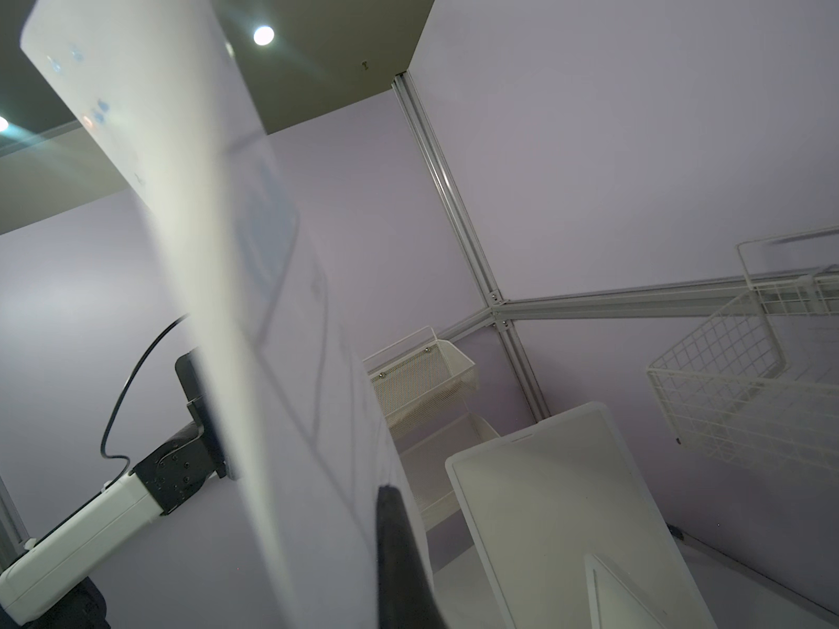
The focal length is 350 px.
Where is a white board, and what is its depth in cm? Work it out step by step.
Position in the image: (552, 494)
Endpoints: (489, 579), (658, 512)
Span in the image = sqrt((658 - 489)^2 + (579 - 512)^2) = 182 px
Physical span ≈ 22.6 cm
Distance from the camera = focal length * physical span / span in the image = 350 * 22.6 / 182 = 43.5 cm
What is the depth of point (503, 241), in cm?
72.1
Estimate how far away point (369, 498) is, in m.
0.081
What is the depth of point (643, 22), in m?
0.360
